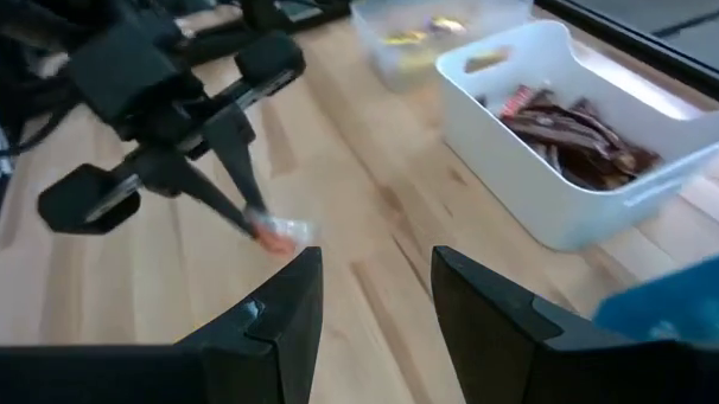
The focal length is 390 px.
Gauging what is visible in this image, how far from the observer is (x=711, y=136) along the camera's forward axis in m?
0.279

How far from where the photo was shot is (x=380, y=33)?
51.9 cm

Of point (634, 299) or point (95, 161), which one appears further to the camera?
point (95, 161)

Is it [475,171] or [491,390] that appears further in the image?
[475,171]

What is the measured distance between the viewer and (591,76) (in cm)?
35.6

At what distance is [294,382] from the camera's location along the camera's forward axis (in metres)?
0.069

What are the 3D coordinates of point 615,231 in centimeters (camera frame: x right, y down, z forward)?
(20.0, 2.3, 30.4)

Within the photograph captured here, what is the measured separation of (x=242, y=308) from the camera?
0.225ft

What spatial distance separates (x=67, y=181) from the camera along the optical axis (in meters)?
0.218

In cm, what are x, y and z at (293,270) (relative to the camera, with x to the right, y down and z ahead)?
(-1.5, 1.6, 8.7)

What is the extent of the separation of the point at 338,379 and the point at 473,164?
0.218 metres

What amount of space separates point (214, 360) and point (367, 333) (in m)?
0.258

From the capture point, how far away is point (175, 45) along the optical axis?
0.664ft

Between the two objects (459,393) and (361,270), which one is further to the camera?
(361,270)

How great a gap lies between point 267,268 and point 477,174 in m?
0.206

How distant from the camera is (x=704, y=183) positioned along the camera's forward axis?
33.0cm

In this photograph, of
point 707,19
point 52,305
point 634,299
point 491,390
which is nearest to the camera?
point 491,390

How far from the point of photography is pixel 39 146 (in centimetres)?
47.9

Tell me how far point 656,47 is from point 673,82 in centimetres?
4.8

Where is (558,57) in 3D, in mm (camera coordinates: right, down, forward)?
(195, -143, 382)

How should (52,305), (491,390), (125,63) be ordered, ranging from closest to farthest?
(491,390), (125,63), (52,305)

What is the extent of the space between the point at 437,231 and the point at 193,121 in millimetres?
207

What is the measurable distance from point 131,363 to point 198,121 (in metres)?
0.232
